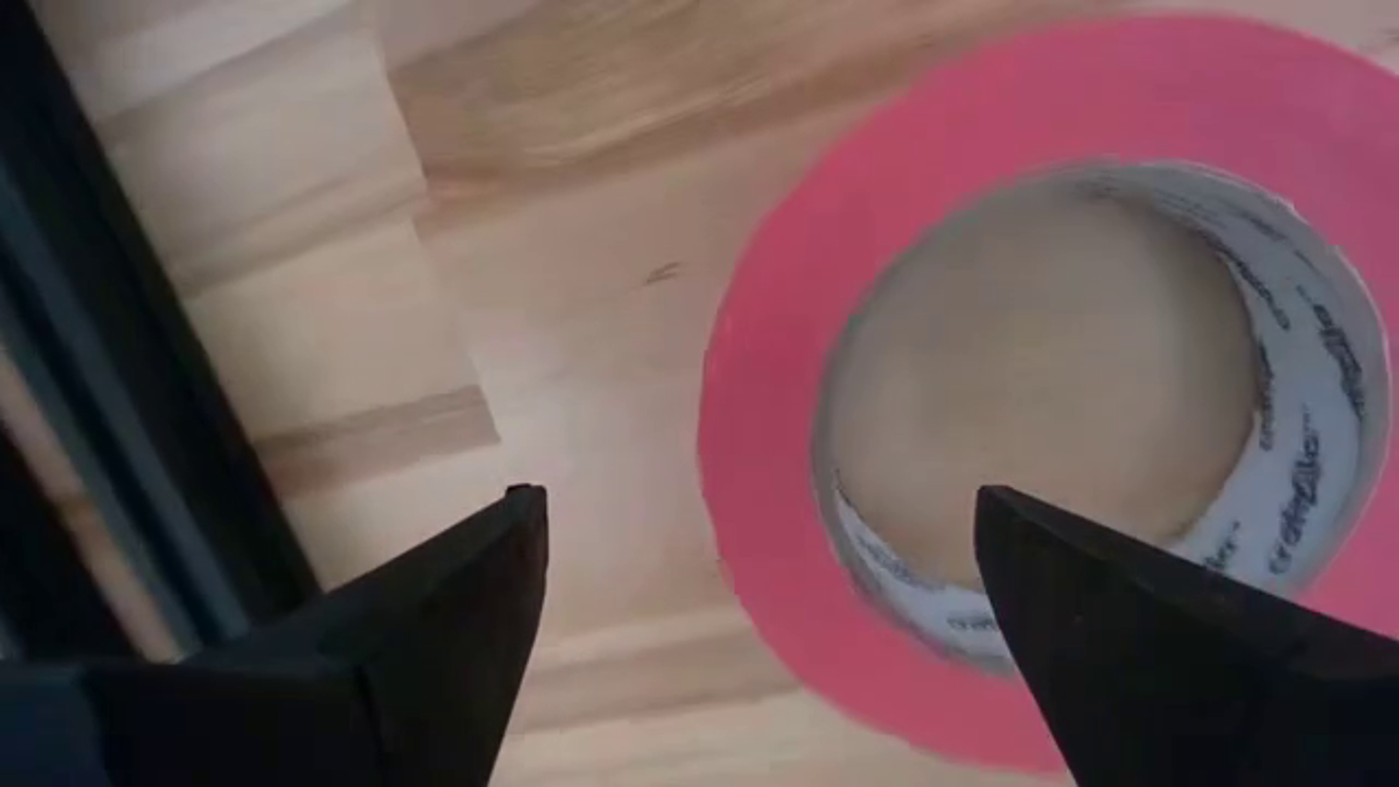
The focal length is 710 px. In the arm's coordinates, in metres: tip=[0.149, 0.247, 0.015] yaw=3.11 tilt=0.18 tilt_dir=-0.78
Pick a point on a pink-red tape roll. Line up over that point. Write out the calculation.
Pink-red tape roll: pixel (1216, 90)
Going straight down, the gripper lands at: (771, 512)
Offset right in the picture ≈ 0.057 m
Offset up in the picture ≈ 0.062 m
Picture right, in the arm's axes = (cos(yaw), sin(yaw)) = (cos(3.11), sin(3.11)) = (-1.000, 0.032)
Picture up, in the arm's axes = (-sin(yaw), cos(yaw)) = (-0.032, -1.000)
Move = offset right × picture right + offset up × picture up = 0.057 × (-1.000, 0.032) + 0.062 × (-0.032, -1.000) = (-0.059, -0.060) m
Target = tip + move = (0.149, 0.247) + (-0.059, -0.060) = (0.090, 0.187) m
Length of the move = √((-0.059)² + (-0.060)²) = 0.084 m
Lined up before moving (within 0.02 m)? 0.084 ≥ 0.02, so no
